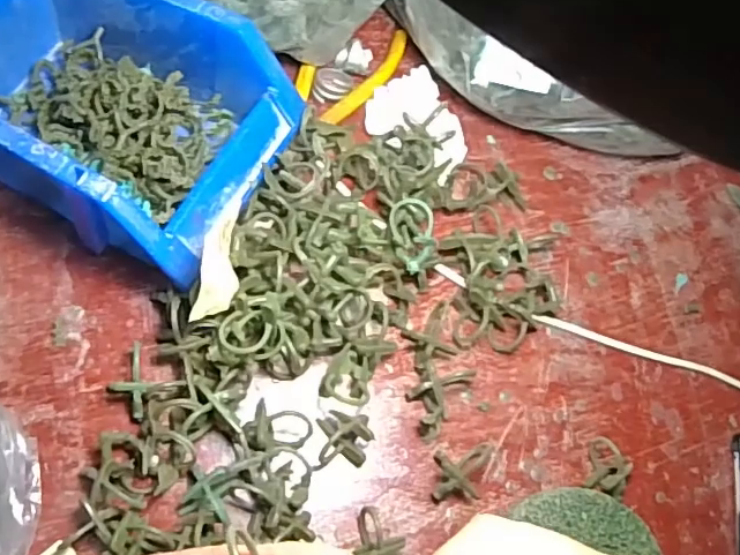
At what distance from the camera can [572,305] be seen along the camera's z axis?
39.4cm

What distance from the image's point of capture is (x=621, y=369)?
38.4cm

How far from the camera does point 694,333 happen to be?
40.7 centimetres

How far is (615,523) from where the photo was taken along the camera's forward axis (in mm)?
322

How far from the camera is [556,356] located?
37.9 centimetres

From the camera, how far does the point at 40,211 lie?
349 millimetres

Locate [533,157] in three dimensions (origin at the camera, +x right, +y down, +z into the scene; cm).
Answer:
(10.2, -7.5, 43.0)

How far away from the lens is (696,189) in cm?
45.3

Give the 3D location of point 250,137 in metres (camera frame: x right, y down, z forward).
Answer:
(-0.059, -0.071, 0.348)

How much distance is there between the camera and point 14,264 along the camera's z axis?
336mm

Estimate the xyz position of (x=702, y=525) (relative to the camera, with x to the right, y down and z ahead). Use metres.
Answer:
(0.193, 0.137, 0.357)

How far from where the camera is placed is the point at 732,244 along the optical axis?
442mm
